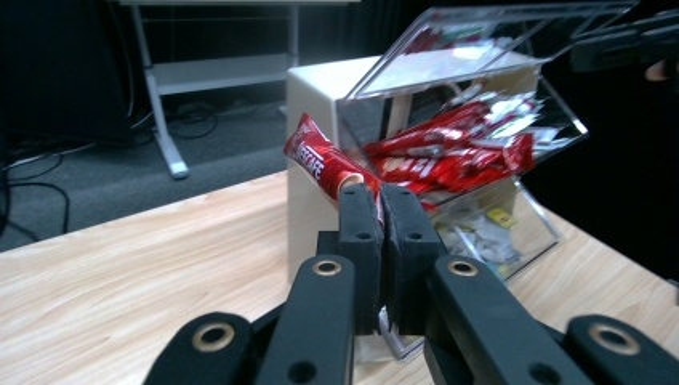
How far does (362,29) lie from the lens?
2.243 m

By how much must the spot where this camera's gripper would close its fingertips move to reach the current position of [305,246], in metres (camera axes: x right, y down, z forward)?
(-0.043, 0.044, 0.226)

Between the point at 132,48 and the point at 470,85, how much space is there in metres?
1.823

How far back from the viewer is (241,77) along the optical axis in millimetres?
1855

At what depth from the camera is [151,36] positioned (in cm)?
168.3

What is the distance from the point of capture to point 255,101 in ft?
7.546

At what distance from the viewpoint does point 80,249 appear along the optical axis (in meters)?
0.417

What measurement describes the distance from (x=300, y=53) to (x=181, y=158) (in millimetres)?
1041

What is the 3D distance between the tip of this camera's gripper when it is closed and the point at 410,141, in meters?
0.134

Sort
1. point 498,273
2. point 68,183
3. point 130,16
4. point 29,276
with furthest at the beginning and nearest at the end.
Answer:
point 130,16, point 68,183, point 29,276, point 498,273

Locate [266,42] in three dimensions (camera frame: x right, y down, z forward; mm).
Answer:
(-429, -882, 2033)

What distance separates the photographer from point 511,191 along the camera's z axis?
42.3cm

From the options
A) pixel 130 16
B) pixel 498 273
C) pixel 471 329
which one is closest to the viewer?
pixel 471 329

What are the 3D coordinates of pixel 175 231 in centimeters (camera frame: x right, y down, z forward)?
(-21.7, 5.1, 45.7)

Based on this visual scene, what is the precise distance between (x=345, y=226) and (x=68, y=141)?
212.4cm

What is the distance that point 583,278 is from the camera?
0.465m

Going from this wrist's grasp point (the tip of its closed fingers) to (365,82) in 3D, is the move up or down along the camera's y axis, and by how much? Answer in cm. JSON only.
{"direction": "up", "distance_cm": 7.2}

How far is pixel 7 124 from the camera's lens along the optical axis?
59.54 inches

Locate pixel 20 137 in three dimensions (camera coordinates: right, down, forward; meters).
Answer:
(-1.489, -0.260, 1.607)

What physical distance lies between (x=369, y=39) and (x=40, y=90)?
1755mm

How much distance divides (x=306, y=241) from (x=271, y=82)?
84.29 inches

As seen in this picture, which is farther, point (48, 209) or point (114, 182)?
point (114, 182)

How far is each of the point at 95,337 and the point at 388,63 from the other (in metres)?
0.370

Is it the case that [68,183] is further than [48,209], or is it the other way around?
[68,183]

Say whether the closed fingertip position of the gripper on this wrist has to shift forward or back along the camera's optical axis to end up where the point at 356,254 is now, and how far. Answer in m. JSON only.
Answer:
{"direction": "back", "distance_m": 0.036}

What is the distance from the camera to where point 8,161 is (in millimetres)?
1536

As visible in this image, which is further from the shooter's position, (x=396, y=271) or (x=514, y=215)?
(x=514, y=215)
